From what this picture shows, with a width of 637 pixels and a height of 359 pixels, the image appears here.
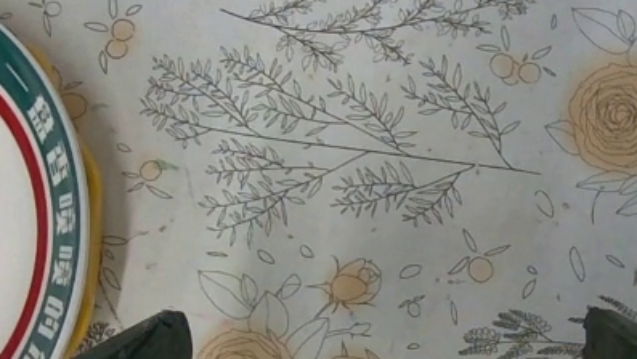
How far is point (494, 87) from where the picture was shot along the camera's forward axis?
10.16 inches

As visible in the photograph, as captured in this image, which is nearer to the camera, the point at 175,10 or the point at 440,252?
the point at 440,252

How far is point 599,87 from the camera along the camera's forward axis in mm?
251

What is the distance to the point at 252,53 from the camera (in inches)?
10.94

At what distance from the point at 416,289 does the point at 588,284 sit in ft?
0.203

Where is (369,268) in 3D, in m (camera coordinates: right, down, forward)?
(0.019, 0.033, 0.255)

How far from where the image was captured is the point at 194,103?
0.279m

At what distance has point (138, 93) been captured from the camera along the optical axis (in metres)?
0.284

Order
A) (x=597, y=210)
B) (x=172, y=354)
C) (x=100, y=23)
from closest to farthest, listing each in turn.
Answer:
(x=172, y=354) → (x=597, y=210) → (x=100, y=23)

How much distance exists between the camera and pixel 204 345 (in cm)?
26.1

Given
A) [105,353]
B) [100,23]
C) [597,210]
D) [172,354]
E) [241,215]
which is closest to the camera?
[105,353]

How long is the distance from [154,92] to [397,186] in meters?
0.102

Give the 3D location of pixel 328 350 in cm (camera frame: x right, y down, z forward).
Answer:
(0.4, 6.3, 25.3)

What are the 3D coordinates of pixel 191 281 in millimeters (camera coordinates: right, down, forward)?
(-47, 39, 267)

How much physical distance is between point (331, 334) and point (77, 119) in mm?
131

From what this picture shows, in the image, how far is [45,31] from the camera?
0.296 m

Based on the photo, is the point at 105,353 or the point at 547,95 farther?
the point at 547,95

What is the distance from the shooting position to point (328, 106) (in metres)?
0.269

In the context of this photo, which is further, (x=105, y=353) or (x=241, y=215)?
(x=241, y=215)

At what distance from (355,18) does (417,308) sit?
11.3 centimetres

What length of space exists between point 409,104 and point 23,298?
15.7 centimetres

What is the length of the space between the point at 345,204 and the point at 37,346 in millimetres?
118

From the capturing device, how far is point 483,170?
253 mm
